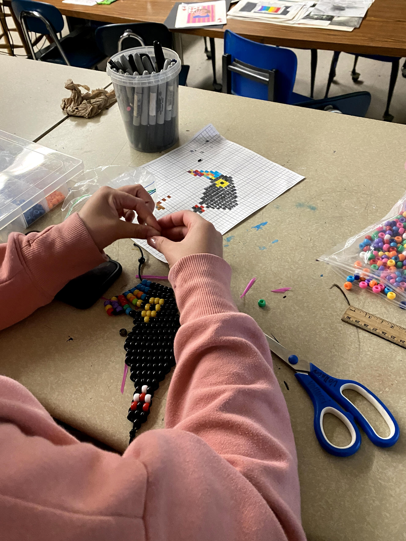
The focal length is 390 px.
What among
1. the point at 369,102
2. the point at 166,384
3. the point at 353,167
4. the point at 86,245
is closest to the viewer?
the point at 166,384

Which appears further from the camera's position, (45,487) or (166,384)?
(166,384)

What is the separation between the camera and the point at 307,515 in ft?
1.36

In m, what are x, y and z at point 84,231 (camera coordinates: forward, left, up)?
(0.63, 0.19, 0.06)

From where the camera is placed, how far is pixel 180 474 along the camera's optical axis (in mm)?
326

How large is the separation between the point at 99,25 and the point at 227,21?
3.32ft

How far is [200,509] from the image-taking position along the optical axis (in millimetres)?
321

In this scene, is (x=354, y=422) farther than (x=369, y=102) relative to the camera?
No

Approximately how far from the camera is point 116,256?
2.35 feet

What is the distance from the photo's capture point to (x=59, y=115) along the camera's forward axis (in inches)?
41.9

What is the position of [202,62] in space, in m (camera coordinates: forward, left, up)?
(2.83, 0.00, 1.51)

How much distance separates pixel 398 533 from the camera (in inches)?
15.6

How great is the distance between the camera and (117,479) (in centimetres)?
28

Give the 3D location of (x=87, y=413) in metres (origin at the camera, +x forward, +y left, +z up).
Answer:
(0.51, 0.15, -0.19)

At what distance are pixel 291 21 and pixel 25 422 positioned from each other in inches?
71.2

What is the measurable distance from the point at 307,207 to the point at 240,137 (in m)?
0.30

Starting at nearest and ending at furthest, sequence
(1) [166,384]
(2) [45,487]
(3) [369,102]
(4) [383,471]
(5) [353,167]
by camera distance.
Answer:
(2) [45,487], (4) [383,471], (1) [166,384], (5) [353,167], (3) [369,102]

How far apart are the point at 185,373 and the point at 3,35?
10.1 ft

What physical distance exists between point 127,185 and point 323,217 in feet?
1.28

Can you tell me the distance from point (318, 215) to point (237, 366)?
0.41 metres

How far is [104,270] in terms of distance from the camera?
68 cm

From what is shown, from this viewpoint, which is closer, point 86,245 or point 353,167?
point 86,245

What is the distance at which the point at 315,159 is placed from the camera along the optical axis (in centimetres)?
87
